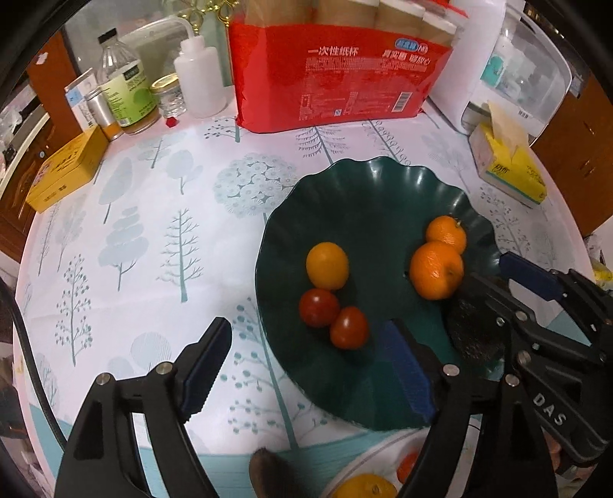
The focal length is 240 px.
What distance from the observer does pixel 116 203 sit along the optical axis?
8.46 inches

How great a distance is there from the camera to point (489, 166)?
0.763 ft

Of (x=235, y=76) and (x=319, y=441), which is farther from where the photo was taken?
(x=235, y=76)

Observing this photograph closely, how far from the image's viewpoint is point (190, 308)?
17.6 centimetres

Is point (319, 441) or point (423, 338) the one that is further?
point (423, 338)

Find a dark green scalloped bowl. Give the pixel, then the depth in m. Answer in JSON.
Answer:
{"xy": [368, 183], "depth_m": 0.215}

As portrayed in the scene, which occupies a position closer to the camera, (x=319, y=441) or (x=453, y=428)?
(x=453, y=428)

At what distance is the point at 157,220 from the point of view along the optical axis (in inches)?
8.15

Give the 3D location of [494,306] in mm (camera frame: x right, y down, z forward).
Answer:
(103, 25, 95)

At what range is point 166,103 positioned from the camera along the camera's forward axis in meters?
0.26

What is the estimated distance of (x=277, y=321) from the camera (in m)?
0.15

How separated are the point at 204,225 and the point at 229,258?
0.04 metres

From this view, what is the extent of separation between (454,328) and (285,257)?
142 millimetres

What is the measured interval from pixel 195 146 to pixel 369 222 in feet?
0.75

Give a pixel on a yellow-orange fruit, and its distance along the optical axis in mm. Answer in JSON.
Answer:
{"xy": [326, 264], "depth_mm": 162}

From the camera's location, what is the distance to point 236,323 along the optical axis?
0.17 metres

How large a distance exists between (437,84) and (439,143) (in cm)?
13.9

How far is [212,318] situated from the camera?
17.4 cm

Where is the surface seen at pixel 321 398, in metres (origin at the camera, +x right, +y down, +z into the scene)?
(0.010, 0.090, 0.133)
